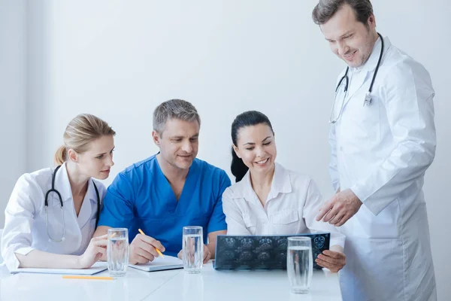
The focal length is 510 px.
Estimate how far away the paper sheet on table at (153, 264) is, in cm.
167.7
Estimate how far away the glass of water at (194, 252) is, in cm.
157.2
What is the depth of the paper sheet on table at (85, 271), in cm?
159.0
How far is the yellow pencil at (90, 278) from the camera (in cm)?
150.1
